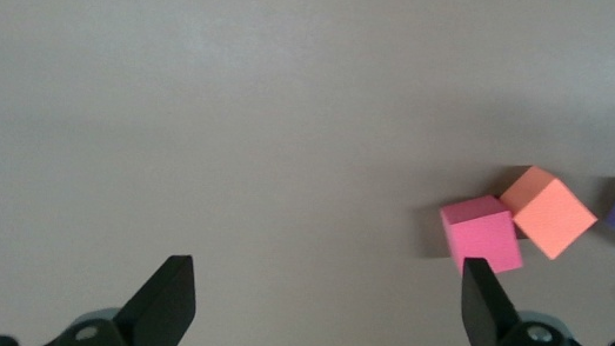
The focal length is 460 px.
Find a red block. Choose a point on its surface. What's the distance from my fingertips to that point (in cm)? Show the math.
Where the fingertips would meet: pixel (327, 283), depth: about 16.4 cm
Red block: pixel (479, 228), depth: about 45.3 cm
Ahead = object depth - fingertip depth = 45.3 - 16.4 = 28.9 cm
Right of the fingertips: about 13.2 cm
Down from the fingertips: about 5.5 cm
Total distance = sqrt(ahead^2 + right^2 + down^2) = sqrt(28.9^2 + 13.2^2 + 5.5^2) = 32.2 cm
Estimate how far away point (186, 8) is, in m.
0.501
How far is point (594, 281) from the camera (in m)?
0.520
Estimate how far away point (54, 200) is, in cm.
52.2
